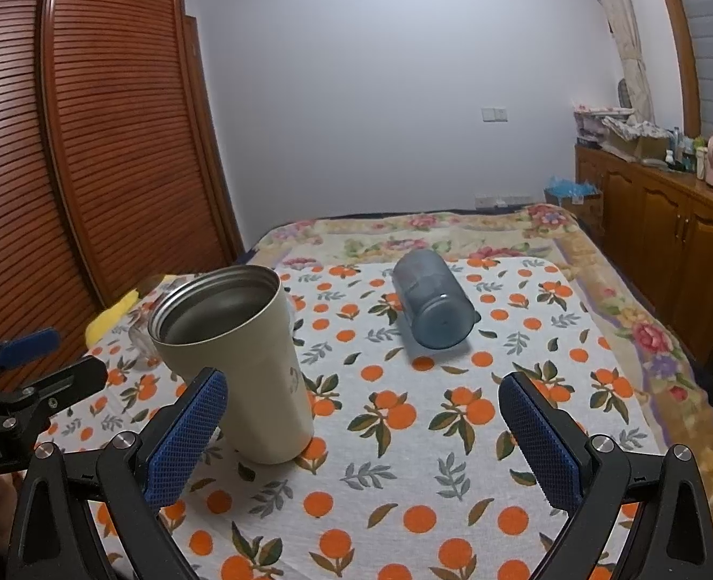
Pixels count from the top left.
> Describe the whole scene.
A gripper with two dark, blue-padded fingers reaches over a bed covered with a patterned cloth, on which a cream tumbler stands and a translucent blue-grey container lies on its side. A floral cover shows around the cloth, with slatted doors on the left and a wooden cabinet holding assorted items on the right. A plain pale wall with a light switch is at the back.
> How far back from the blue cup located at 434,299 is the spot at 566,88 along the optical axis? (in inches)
roughly 51 inches
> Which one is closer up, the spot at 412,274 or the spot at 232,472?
the spot at 232,472
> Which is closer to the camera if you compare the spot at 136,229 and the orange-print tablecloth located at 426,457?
the orange-print tablecloth located at 426,457
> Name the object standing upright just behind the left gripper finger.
It is an open cream-coloured tumbler with a metallic inside.
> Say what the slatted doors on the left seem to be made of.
The slatted doors seem to be made of reddish-brown wood.
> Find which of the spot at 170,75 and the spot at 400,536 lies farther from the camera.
the spot at 170,75
